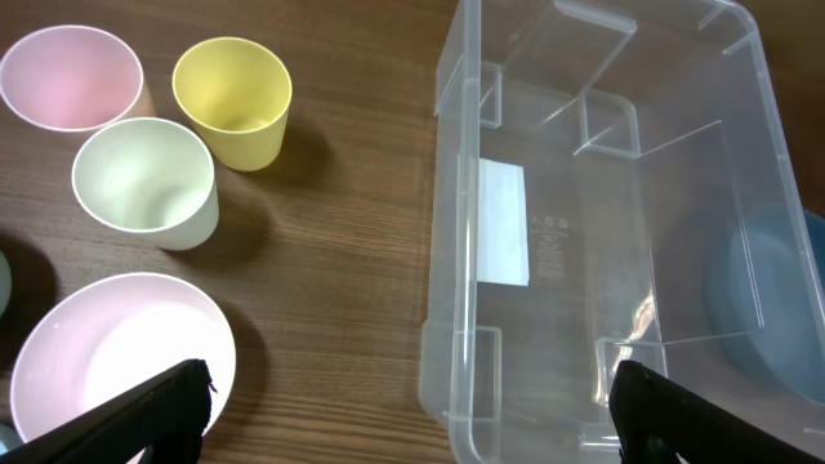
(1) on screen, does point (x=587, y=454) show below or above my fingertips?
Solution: below
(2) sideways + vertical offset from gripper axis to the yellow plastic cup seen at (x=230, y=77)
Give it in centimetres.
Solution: left: 14.1 cm; up: 3.8 cm
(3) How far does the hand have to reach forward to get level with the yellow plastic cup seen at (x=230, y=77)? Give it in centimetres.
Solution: around 27.0 cm
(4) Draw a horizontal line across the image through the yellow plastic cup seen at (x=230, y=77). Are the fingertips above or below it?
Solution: below
